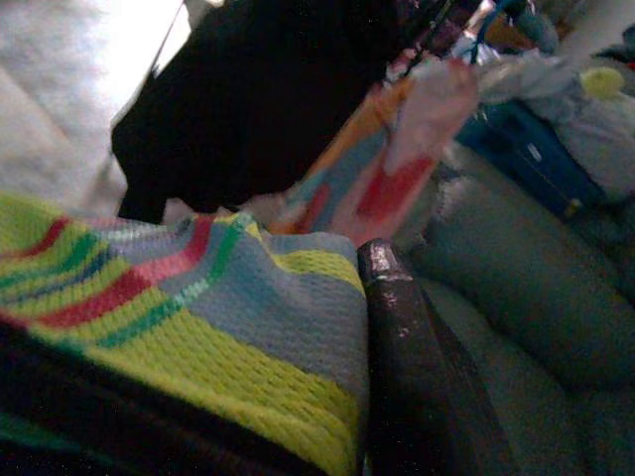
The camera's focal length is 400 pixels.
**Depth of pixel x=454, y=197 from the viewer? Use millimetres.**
Roughly 718 mm from the viewpoint.

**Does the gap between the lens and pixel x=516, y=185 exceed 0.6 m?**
Yep.

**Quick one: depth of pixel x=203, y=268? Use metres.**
Somewhere near 0.073 m.

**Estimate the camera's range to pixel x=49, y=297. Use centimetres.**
It's roughly 6.8 cm from the lens.

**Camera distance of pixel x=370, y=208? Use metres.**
That's 0.612 m.

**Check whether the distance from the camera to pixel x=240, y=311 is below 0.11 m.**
Yep.

